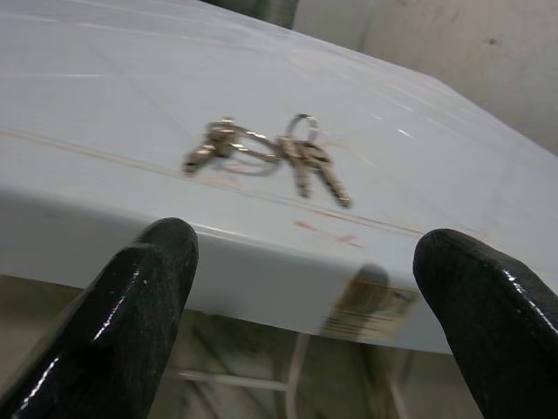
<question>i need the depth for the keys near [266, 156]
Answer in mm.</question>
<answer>It's about 184 mm away.</answer>
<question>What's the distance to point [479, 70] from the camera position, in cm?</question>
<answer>Depth: 89.9 cm.</answer>
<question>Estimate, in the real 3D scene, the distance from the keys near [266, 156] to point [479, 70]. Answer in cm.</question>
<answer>Somewhere around 94.6 cm.</answer>
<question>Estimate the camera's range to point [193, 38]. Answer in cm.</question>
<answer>Around 38.1 cm.</answer>
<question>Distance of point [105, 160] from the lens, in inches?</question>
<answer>5.5 in, roughly.</answer>
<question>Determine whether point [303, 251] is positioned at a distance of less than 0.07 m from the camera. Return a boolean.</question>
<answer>False</answer>
